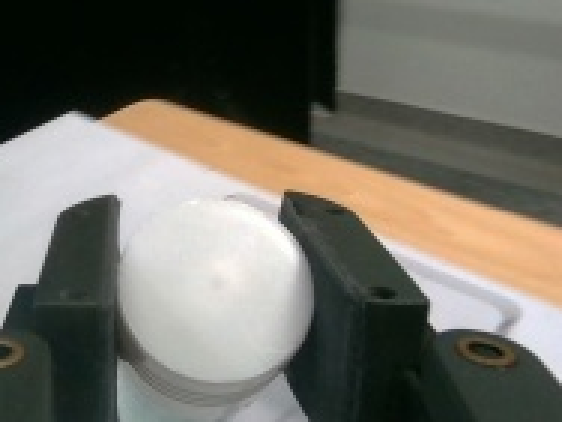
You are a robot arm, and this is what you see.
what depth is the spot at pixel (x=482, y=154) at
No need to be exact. 170 cm
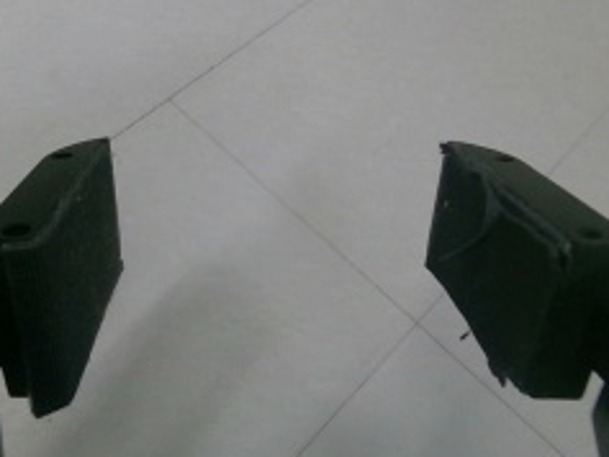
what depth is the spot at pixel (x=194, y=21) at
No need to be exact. 18 cm
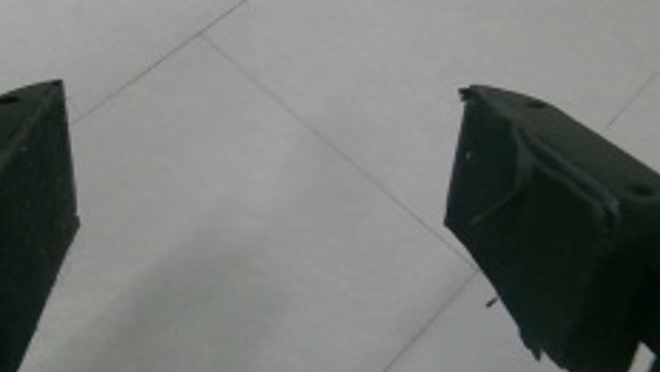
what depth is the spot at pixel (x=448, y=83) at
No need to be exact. 17 cm
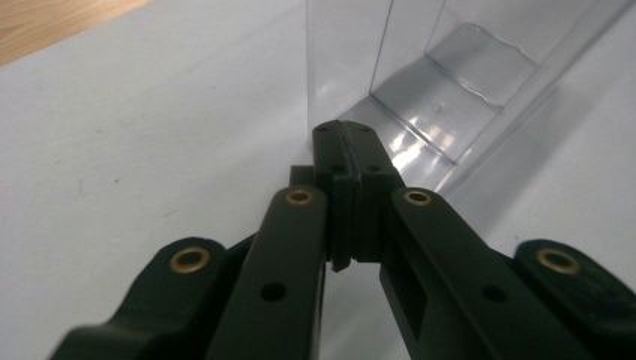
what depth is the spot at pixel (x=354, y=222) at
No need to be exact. 9 cm
